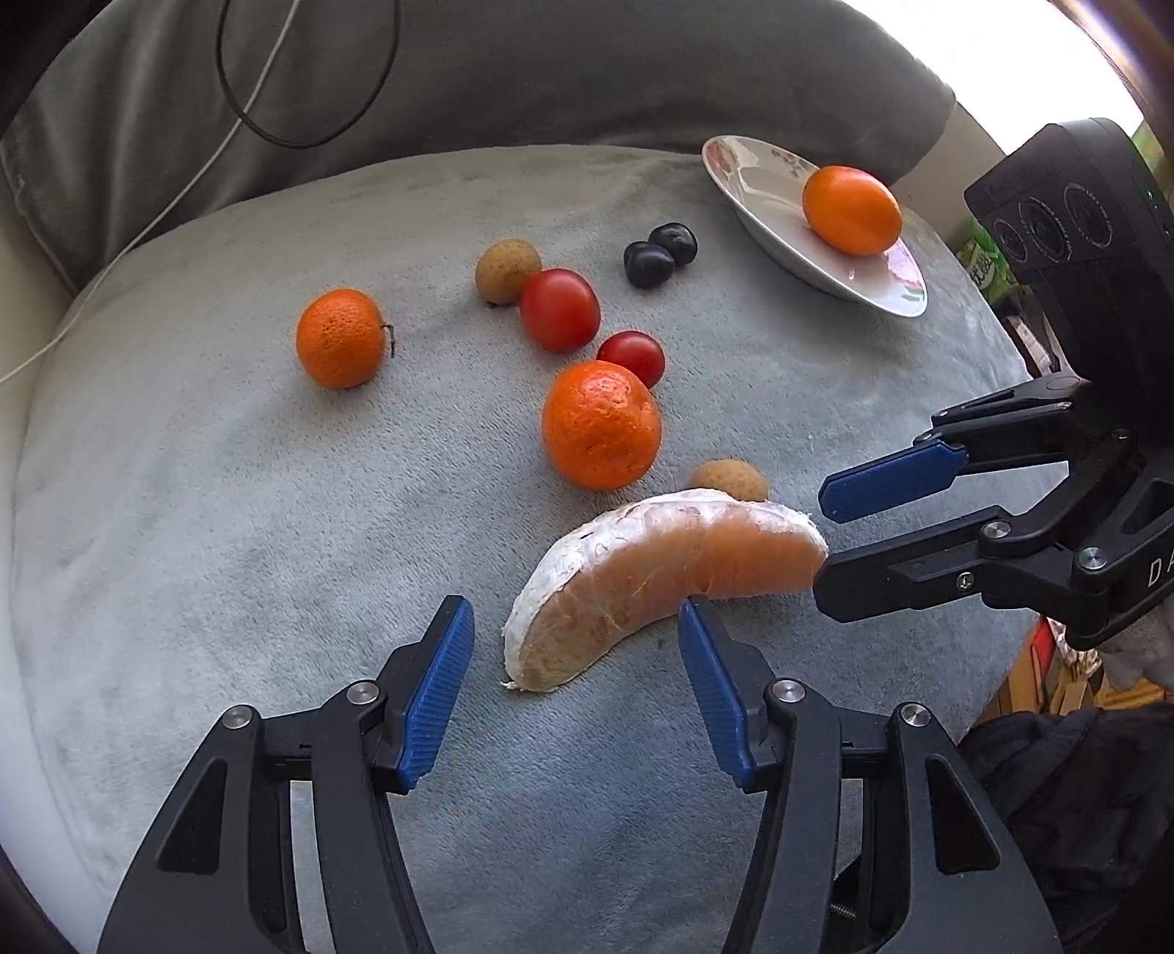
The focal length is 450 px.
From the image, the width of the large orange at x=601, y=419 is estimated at 3.7 centimetres.
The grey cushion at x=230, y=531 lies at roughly 12.3 centimetres from the camera.
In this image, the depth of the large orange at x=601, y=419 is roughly 12.7 centimetres.
